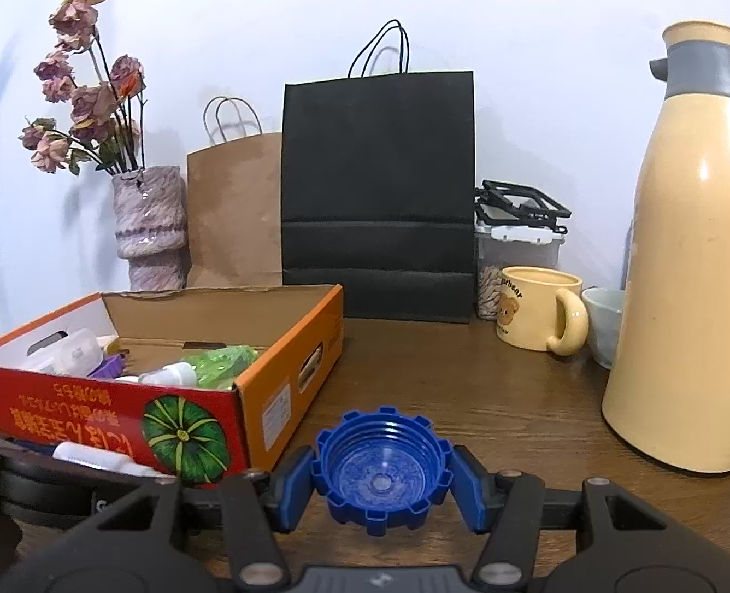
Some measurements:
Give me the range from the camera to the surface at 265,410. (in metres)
0.215 metres
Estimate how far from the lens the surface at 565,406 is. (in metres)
0.293 metres
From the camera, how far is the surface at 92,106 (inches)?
18.6 inches
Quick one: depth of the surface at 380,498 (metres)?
0.127 metres
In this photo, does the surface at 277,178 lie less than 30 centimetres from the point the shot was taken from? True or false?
False
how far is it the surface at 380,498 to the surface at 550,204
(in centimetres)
50.7 centimetres
